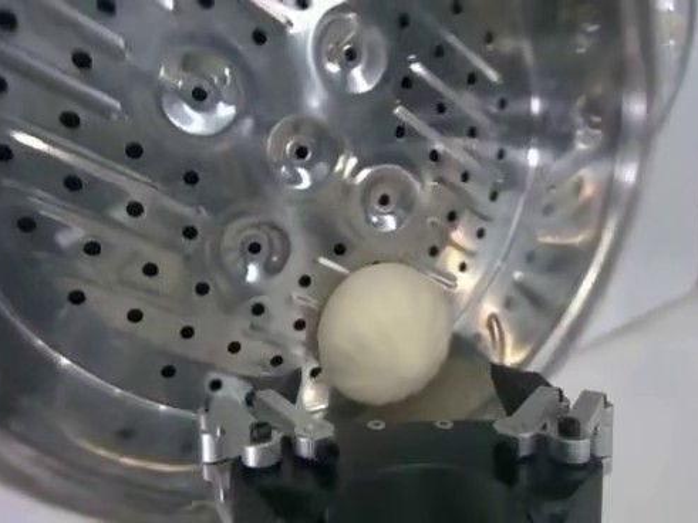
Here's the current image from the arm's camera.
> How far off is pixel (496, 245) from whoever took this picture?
It's roughly 28.0 cm from the lens.
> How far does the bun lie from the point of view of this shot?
The depth is 22.8 cm.
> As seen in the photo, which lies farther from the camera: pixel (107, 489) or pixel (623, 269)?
Pixel (623, 269) sits farther back.
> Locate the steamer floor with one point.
(205, 213)
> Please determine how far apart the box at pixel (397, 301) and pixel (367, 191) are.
This photo doesn't show any box.
